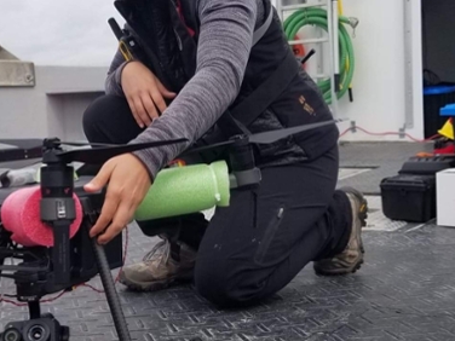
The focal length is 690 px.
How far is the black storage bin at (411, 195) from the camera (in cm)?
284.4
